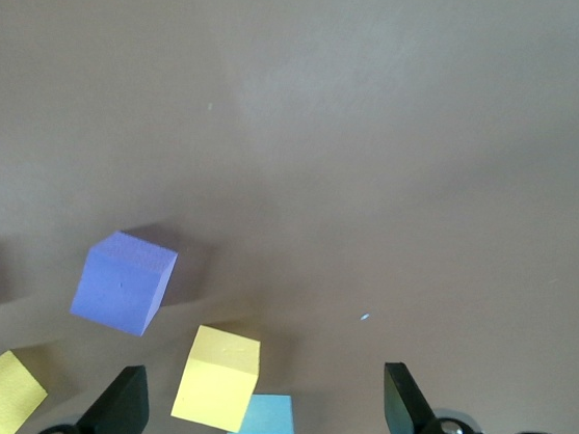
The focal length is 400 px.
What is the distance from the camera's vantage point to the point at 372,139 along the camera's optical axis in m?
0.36

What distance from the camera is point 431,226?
0.38 m

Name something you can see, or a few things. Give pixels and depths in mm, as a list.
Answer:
- yellow block [217, 379]: 343 mm
- purple block [123, 281]: 322 mm
- blue block [261, 432]: 363 mm

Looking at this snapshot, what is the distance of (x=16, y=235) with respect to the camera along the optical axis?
0.37m

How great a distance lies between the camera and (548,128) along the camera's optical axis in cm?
36.6

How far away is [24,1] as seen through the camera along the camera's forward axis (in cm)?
32.8

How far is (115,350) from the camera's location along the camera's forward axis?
1.298ft

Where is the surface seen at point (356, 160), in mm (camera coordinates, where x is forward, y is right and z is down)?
(365, 60, -51)

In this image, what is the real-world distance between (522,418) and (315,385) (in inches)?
9.19

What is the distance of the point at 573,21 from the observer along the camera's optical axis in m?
0.35

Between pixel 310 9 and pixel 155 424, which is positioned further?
pixel 155 424

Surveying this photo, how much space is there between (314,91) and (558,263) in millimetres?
294

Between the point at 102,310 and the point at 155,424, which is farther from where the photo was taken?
the point at 155,424

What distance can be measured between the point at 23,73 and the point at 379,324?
0.39m

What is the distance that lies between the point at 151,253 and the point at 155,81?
0.15 meters

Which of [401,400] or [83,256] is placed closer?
[401,400]

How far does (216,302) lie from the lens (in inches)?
15.32

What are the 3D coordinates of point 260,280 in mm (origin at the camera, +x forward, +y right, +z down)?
(386, -28, 61)
